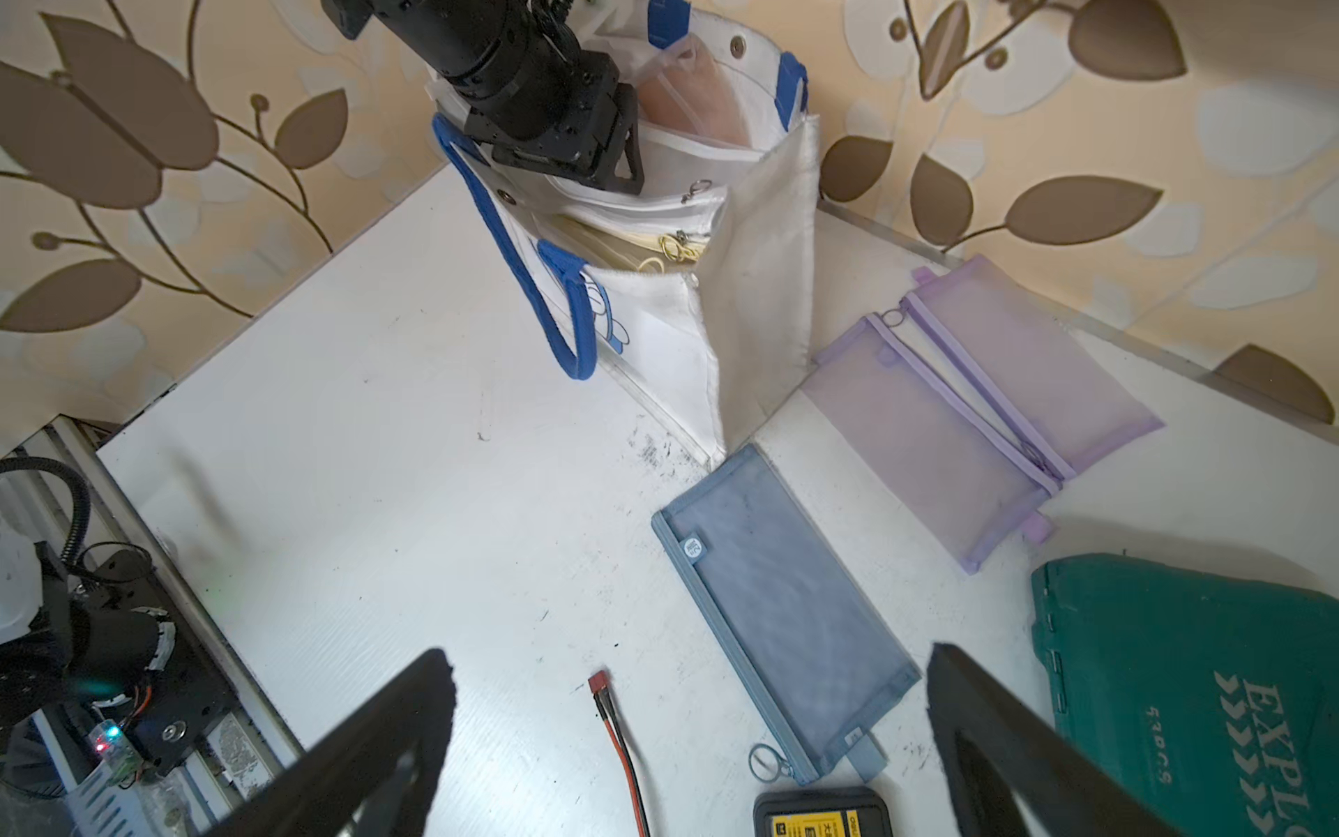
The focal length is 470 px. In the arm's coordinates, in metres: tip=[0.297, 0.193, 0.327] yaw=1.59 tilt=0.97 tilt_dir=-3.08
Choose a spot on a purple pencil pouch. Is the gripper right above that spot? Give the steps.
Purple pencil pouch: pixel (969, 478)
Where the gripper would land: (708, 686)
Offset right in the picture ≈ 0.240 m
Offset up in the picture ≈ 0.156 m
Picture right, in the arm's axes = (cos(yaw), sin(yaw)) = (cos(1.59), sin(1.59)) = (-0.019, 1.000)
Picture up, in the arm's axes = (-sin(yaw), cos(yaw)) = (-1.000, -0.019)
Move = offset right * picture right + offset up * picture up = 0.240 * (-0.019, 1.000) + 0.156 * (-1.000, -0.019) = (-0.161, 0.237) m
Target = tip + move = (0.297, 0.193) + (-0.161, 0.237) = (0.136, 0.430) m
Distance to move = sqrt((-0.161)^2 + 0.237^2) = 0.287 m
Lined up (within 0.02 m)? 0.287 >= 0.02, so no
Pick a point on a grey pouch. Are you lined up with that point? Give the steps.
Grey pouch: pixel (825, 669)
Where the gripper would land: (708, 686)
Offset right in the picture ≈ 0.092 m
Offset up in the picture ≈ 0.011 m
Picture right, in the arm's axes = (cos(yaw), sin(yaw)) = (cos(1.59), sin(1.59)) = (-0.019, 1.000)
Picture up, in the arm's axes = (-sin(yaw), cos(yaw)) = (-1.000, -0.019)
Move = offset right * picture right + offset up * picture up = 0.092 * (-0.019, 1.000) + 0.011 * (-1.000, -0.019) = (-0.013, 0.092) m
Target = tip + move = (0.297, 0.193) + (-0.013, 0.092) = (0.284, 0.285) m
Distance to move = sqrt((-0.013)^2 + 0.092^2) = 0.093 m
Lined up (within 0.02 m)? 0.093 >= 0.02, so no
